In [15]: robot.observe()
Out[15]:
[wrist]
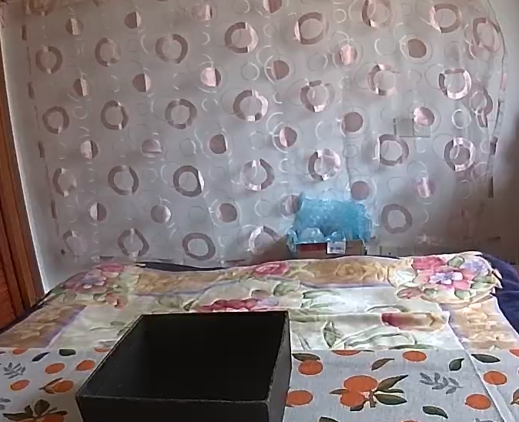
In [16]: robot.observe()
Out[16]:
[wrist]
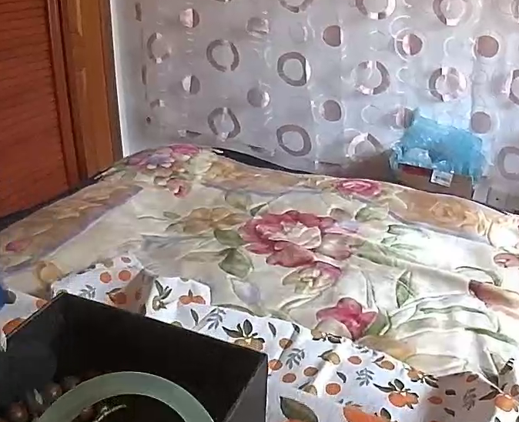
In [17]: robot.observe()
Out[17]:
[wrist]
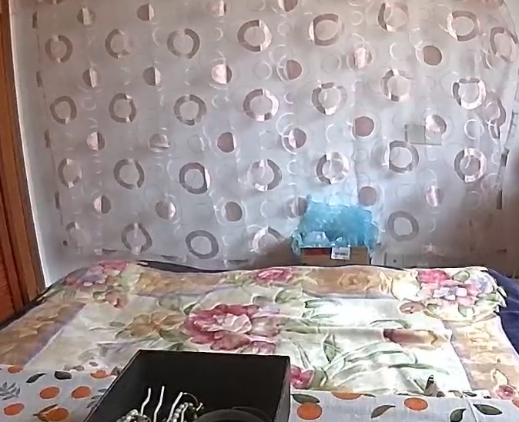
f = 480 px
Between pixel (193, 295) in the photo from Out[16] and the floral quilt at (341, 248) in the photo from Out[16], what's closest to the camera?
Pixel (193, 295) in the photo from Out[16].
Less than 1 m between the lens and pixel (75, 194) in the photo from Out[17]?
Nope.
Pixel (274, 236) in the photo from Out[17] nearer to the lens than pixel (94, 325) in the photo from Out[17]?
Nope.
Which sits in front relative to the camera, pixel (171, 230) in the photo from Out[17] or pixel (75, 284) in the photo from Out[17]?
Pixel (75, 284) in the photo from Out[17].
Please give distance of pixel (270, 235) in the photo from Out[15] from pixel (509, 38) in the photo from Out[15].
1.5 m.
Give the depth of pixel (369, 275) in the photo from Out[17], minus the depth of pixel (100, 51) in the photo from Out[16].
-0.7 m.
